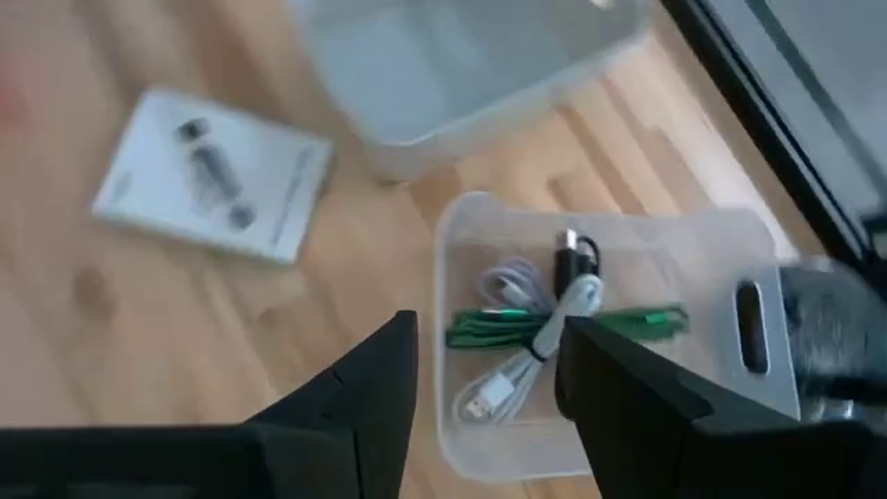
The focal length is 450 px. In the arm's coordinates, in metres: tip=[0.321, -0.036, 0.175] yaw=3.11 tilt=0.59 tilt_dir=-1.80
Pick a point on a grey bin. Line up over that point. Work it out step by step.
Grey bin: at (445, 69)
Where the gripper would land: (430, 344)
Offset right in the picture ≈ 0.009 m
Offset up in the picture ≈ 0.195 m
Picture right, in the arm's axes = (cos(yaw), sin(yaw)) = (cos(3.11), sin(3.11)) = (-1.000, 0.032)
Picture up, in the arm's axes = (-sin(yaw), cos(yaw)) = (-0.032, -1.000)
Move = offset right * picture right + offset up * picture up = 0.009 * (-1.000, 0.032) + 0.195 * (-0.032, -1.000) = (-0.015, -0.195) m
Goal = tip + move = (0.321, -0.036) + (-0.015, -0.195) = (0.306, -0.231) m
Length of the move = sqrt((-0.015)^2 + (-0.195)^2) = 0.196 m
Already lined up (within 0.02 m)? 0.196 >= 0.02, so no
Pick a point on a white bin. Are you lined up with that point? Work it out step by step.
White bin: at (682, 258)
Where the gripper would land: (430, 344)
Offset right in the picture ≈ 0.187 m
Offset up in the picture ≈ 0.063 m
Picture right, in the arm's axes = (cos(yaw), sin(yaw)) = (cos(3.11), sin(3.11)) = (-1.000, 0.032)
Picture up, in the arm's axes = (-sin(yaw), cos(yaw)) = (-0.032, -1.000)
Move = offset right * picture right + offset up * picture up = 0.187 * (-1.000, 0.032) + 0.063 * (-0.032, -1.000) = (-0.189, -0.057) m
Goal = tip + move = (0.321, -0.036) + (-0.189, -0.057) = (0.132, -0.093) m
Length of the move = sqrt((-0.189)^2 + (-0.057)^2) = 0.197 m
Lined up (within 0.02 m)? 0.197 >= 0.02, so no
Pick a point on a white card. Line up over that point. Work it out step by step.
White card: at (214, 182)
Where the gripper would land: (430, 344)
Offset right in the picture ≈ -0.133 m
Offset up in the picture ≈ 0.095 m
Picture right, in the arm's axes = (cos(yaw), sin(yaw)) = (cos(3.11), sin(3.11)) = (-1.000, 0.032)
Picture up, in the arm's axes = (-sin(yaw), cos(yaw)) = (-0.032, -1.000)
Move = offset right * picture right + offset up * picture up = -0.133 * (-1.000, 0.032) + 0.095 * (-0.032, -1.000) = (0.130, -0.099) m
Goal = tip + move = (0.321, -0.036) + (0.130, -0.099) = (0.451, -0.135) m
Length of the move = sqrt(0.130^2 + (-0.099)^2) = 0.163 m
Already lined up (within 0.02 m)? 0.163 >= 0.02, so no
